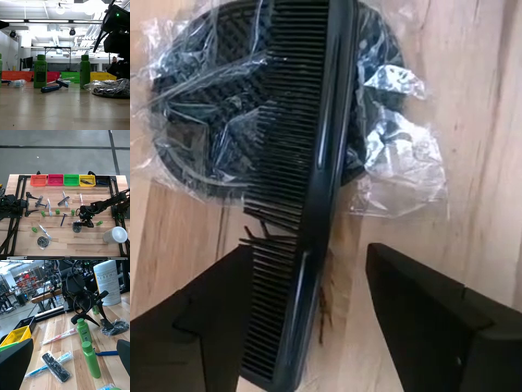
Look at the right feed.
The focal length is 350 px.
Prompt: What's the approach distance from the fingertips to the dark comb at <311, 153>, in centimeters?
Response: 1.0

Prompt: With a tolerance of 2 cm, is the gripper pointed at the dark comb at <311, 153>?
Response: no

